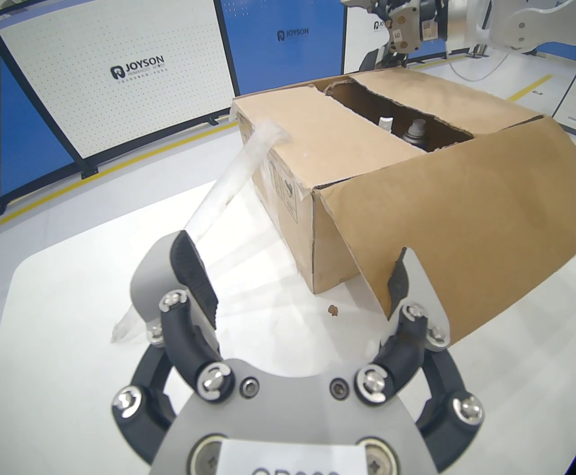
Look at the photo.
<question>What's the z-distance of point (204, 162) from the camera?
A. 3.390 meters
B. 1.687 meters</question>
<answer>B.</answer>
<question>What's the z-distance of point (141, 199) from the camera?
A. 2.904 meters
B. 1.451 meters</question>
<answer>B.</answer>
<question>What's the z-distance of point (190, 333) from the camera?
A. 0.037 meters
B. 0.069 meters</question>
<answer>B.</answer>
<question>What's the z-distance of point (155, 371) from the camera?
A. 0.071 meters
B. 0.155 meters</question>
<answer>A.</answer>
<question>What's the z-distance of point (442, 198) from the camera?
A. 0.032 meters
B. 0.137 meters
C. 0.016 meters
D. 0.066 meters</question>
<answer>B.</answer>
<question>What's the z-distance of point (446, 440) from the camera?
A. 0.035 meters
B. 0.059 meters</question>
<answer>B.</answer>
